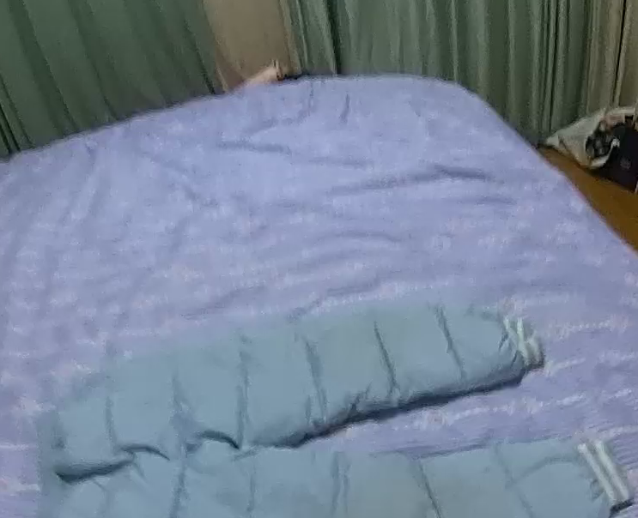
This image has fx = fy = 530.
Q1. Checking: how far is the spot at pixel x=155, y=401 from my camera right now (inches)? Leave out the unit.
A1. 18.3

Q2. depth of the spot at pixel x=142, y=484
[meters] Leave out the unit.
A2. 0.382

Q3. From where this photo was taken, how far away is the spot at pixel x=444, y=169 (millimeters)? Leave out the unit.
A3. 905

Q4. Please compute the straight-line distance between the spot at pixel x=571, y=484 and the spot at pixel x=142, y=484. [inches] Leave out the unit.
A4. 13.6

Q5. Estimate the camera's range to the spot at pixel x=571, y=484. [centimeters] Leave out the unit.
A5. 35.5

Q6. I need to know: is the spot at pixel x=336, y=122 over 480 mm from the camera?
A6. Yes

